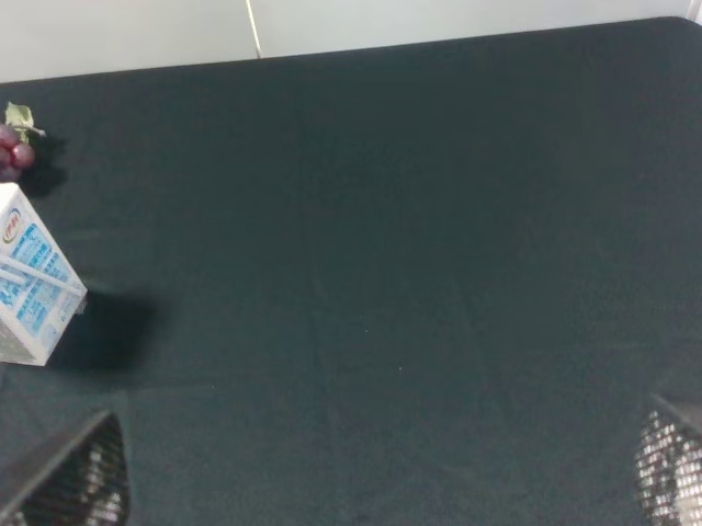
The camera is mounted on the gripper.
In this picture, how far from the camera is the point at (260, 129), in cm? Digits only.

57.1

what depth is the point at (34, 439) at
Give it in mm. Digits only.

392

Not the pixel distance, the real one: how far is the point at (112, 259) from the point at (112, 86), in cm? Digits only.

23.1

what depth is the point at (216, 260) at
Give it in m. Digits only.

0.473

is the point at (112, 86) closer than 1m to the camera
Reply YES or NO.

YES.

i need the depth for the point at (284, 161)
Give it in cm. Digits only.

54.1

